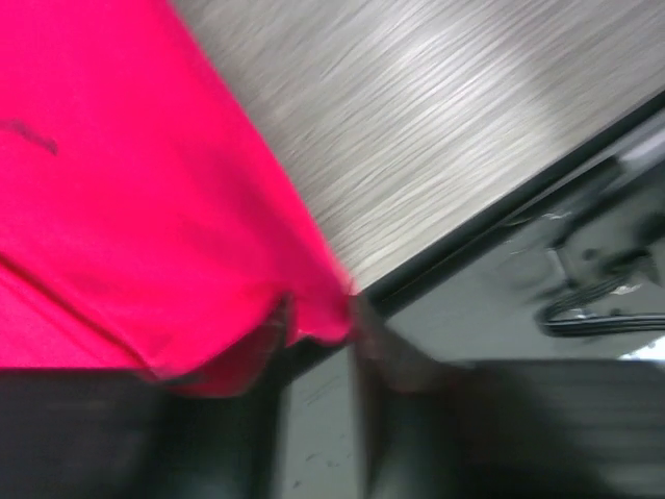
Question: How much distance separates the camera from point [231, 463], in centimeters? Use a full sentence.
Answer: In camera coordinates, point [231, 463] has a depth of 6.1 centimeters.

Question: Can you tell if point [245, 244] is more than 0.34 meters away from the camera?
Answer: nope

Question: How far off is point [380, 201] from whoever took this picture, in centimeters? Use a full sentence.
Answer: From the viewpoint of this photo, point [380, 201] is 16.6 centimeters away.

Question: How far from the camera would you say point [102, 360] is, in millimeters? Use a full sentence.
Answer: Relative to the camera, point [102, 360] sits at a depth of 162 millimeters.

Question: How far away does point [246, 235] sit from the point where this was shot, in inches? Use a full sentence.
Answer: From where the picture was taken, point [246, 235] is about 5.9 inches away.

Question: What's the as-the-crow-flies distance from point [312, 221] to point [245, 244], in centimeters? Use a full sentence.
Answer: The 3D distance between point [312, 221] and point [245, 244] comes to 2.9 centimeters.

